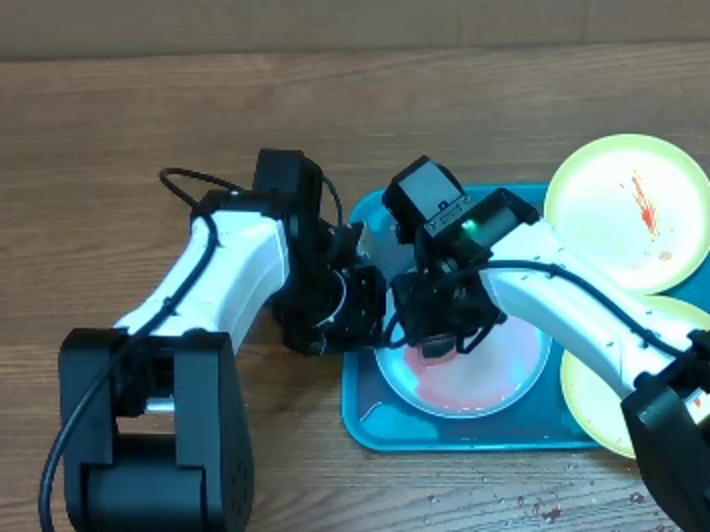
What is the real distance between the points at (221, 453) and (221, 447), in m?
0.003
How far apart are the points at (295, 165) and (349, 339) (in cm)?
17.2
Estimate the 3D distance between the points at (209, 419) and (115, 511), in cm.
7.8
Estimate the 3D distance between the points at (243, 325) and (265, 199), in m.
0.133
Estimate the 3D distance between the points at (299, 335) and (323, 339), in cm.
2.8
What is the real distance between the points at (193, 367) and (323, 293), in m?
0.305
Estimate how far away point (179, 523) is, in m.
0.521
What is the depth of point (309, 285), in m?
0.787
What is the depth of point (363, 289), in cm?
85.2
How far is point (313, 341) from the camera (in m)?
0.853
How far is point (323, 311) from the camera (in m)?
0.817
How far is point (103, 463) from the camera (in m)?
0.515
